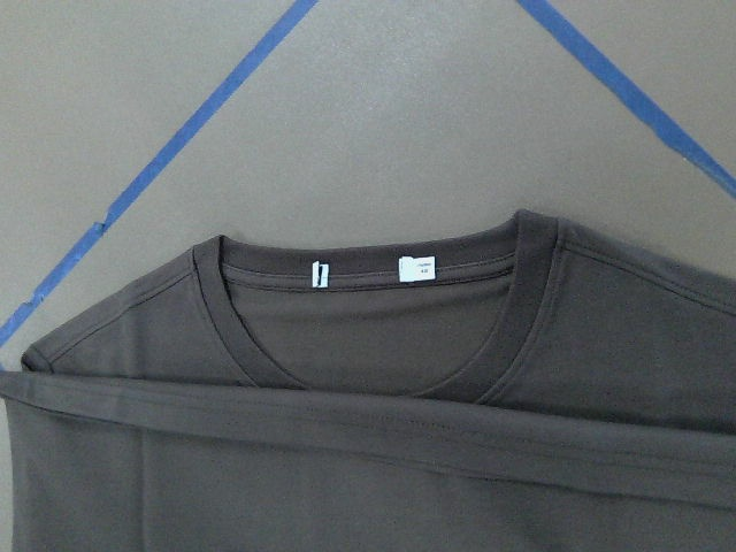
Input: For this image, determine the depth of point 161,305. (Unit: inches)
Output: 12.7 inches.
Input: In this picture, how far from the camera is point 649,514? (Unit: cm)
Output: 25.1 centimetres.
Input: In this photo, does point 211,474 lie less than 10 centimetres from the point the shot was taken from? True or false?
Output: False.
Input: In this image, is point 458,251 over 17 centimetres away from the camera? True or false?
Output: True.
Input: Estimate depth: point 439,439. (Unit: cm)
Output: 27.7 centimetres.
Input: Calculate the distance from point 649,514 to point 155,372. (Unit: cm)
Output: 27.8 centimetres.
